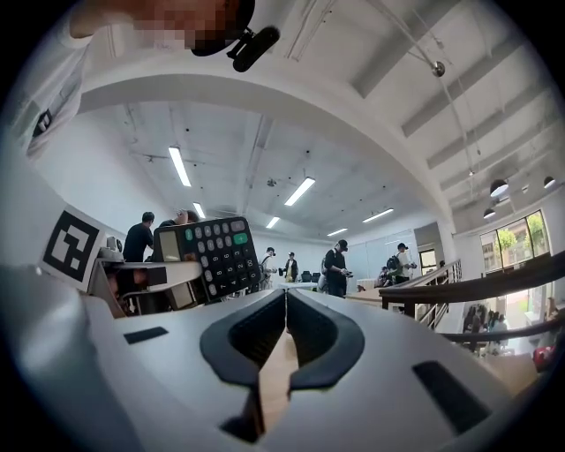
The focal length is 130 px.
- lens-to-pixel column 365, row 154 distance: 110 cm
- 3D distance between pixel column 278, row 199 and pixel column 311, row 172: 183 cm
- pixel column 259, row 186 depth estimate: 428 cm
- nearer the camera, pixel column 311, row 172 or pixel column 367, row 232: Pixel column 311, row 172
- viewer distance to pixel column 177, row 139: 220 cm
